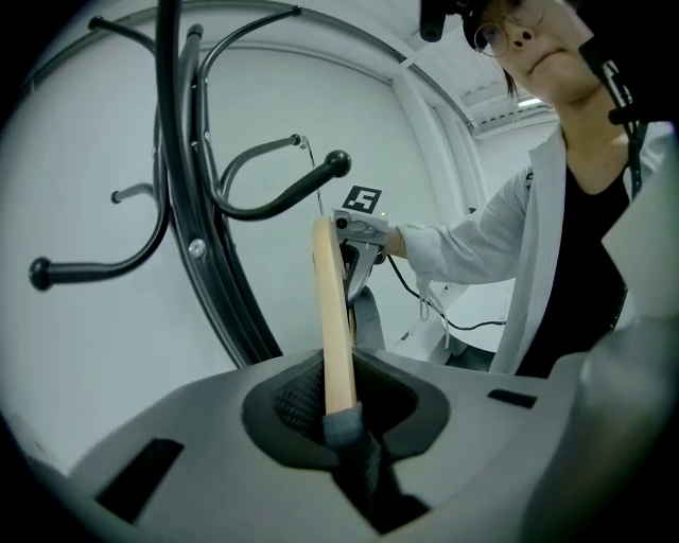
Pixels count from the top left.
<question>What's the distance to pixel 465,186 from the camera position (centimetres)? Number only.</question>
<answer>134.7</answer>
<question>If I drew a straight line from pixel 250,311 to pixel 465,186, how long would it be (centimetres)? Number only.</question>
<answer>210.3</answer>
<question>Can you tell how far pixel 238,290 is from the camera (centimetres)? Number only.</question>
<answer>12.3</answer>
